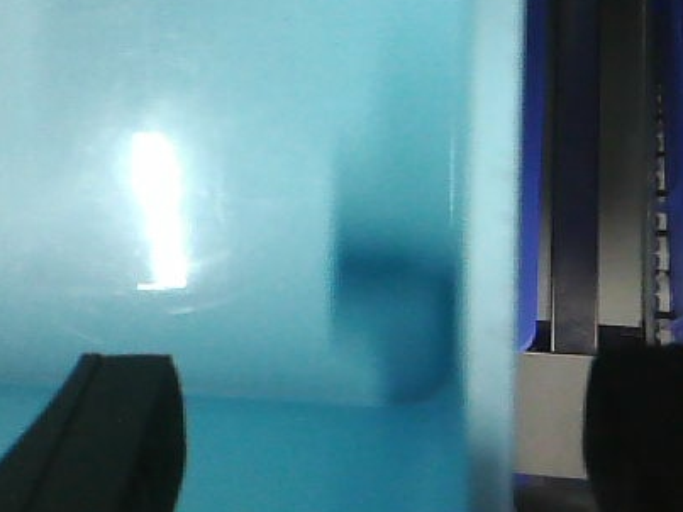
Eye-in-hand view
Prompt: Not the pixel distance, the real one: how far is the surface at x=209, y=77 from the surface at x=11, y=33 (m)? Digits only.
Response: 0.049

Prompt: distance camera the surface at x=58, y=399
Answer in m. Digits only.
Response: 0.099

Prompt: Estimate the distance that separates the surface at x=58, y=399 and the surface at x=666, y=368. Answer in m. Digits only.
Response: 0.074

Prompt: What's the camera depth reading for the surface at x=161, y=250 (m)? Digits only.
Response: 0.209

Prompt: Let me check the distance from the surface at x=161, y=250 to the surface at x=9, y=217. Answer in m. Digits only.
Response: 0.039

Prompt: Tell me how far into the scene the surface at x=666, y=368 sits, measured from the camera. Answer in m. Digits only.
Response: 0.108

Prompt: What is the depth value of the surface at x=192, y=406 (m)? Digits only.
Response: 0.214

